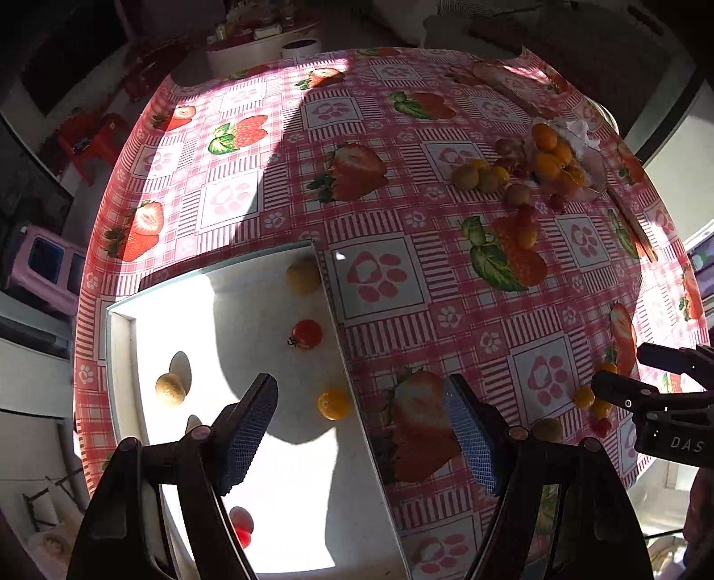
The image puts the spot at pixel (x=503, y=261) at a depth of 9.0in.
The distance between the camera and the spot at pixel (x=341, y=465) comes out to 6.9in.
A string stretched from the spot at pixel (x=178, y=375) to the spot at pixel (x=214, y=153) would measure 10.7in.
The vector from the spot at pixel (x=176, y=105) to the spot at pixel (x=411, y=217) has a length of 18.9in.
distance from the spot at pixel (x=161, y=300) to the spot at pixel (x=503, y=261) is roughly 12.3in
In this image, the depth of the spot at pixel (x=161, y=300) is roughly 7.9in.
